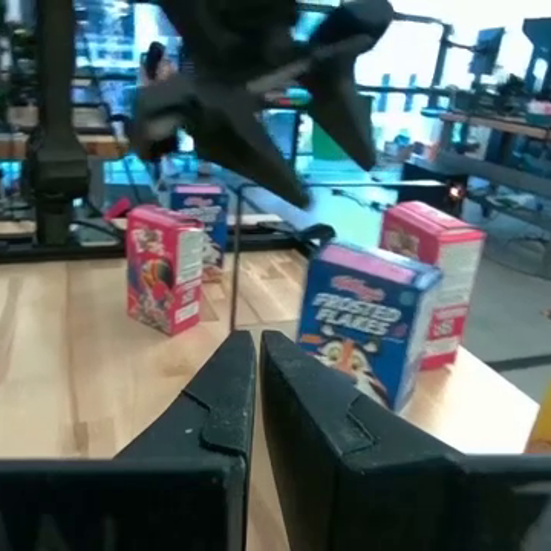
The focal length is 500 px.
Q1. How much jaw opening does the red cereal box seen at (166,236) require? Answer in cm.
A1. Just about 8cm.

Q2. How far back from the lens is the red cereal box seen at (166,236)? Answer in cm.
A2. The red cereal box seen at (166,236) sits about 50cm away.

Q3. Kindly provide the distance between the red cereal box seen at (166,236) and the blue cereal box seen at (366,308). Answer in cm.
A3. They're about 25cm apart.

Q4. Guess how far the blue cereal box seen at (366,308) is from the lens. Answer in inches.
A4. Close to 12in.

